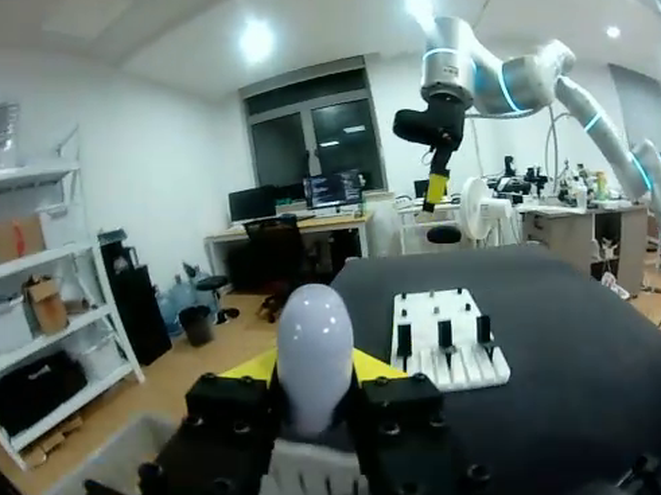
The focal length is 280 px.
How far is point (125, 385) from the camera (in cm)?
142.1
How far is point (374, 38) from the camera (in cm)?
223.9
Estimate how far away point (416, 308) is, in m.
0.498
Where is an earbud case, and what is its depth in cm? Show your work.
Location: (315, 334)
Edge pixels: (277, 361), (352, 361)
Size in pixels = 352 - 277 = 75 px
True size: about 2.4 cm
Distance from the camera = focal length * true size / size in pixels = 280 * 2.4 / 75 = 9.0 cm
